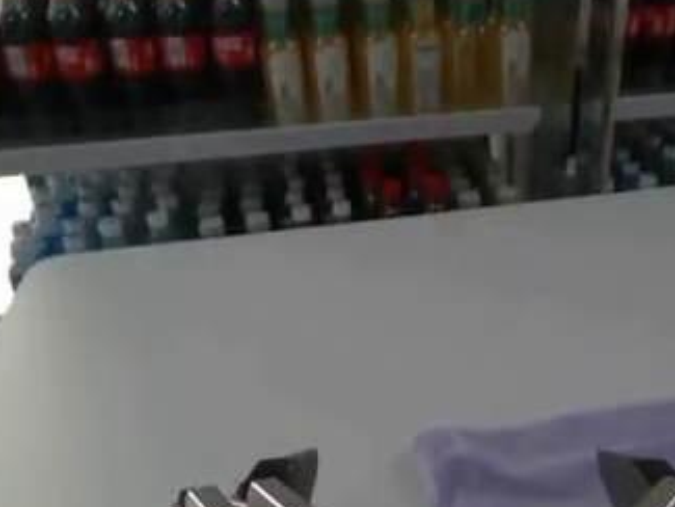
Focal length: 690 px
**What's the distance from my viewpoint to the spot at pixel (x=318, y=92), in inches? A rough figure will do. Return JSON.**
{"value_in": 42}

**I need the actual distance from the spot at pixel (x=615, y=381) to the spot at pixel (x=491, y=121), not the on-screen one. Answer in inches. A rough figure will do. Return JSON.**
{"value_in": 30}

**If you measured straight from the spot at pixel (x=362, y=501) to the spot at pixel (x=88, y=44) with a ruler, what would you get, in inches? A rough figure will do. Return JSON.**
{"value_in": 34}

**Tell me the distance from the viewpoint to the spot at pixel (x=491, y=121). Answer in inches. A rough figure will do. Return JSON.**
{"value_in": 43}

**What distance separates the spot at pixel (x=88, y=44) from the camera, in inches? A rough figure will do. Return JSON.**
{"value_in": 40}

